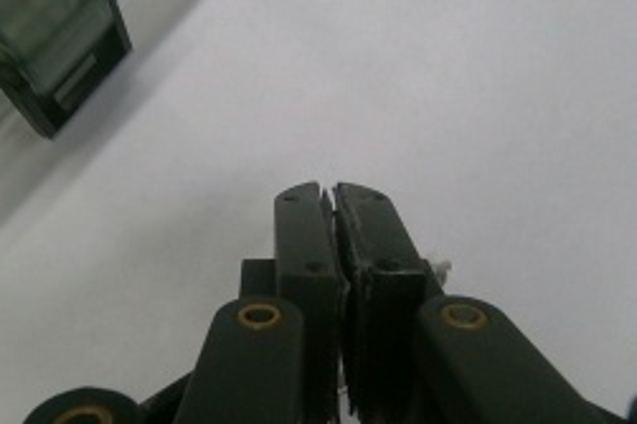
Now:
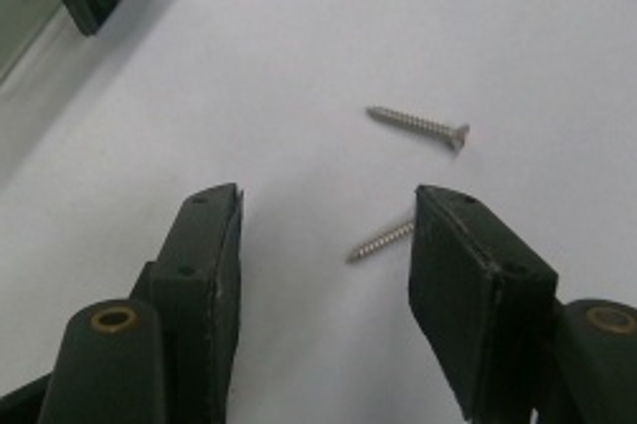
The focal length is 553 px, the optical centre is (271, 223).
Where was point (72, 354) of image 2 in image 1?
on the gripper
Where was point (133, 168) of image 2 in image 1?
[82, 284]
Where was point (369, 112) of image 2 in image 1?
hidden
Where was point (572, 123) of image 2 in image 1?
[563, 256]
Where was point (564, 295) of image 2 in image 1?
out of view
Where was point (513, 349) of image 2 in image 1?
on the gripper
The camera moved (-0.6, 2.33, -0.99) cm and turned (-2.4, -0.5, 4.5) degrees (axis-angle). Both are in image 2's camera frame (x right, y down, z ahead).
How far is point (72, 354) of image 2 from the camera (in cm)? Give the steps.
In image 1: it moves with the camera, so can't triangulate
Depth by eye ≈ 6.3 cm
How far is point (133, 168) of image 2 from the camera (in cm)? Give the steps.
In image 1: (82, 284)
Lens distortion: small
Without the rotation = (82, 284) rotated by (2.4, 0.5, -4.5) degrees = (93, 275)
Disparity in y = 275 - 168 = 107 px
Pixels from centre = 275 - 223 = 52 px
Depth = (focal length × move down - pixels from centre × move ahead) / disparity = (553 × 2.33 - 52 × (-0.99)) / 107 = (1288.49 - (-51.48)) / 107 = 1339.97 / 107 = 12.5 cm
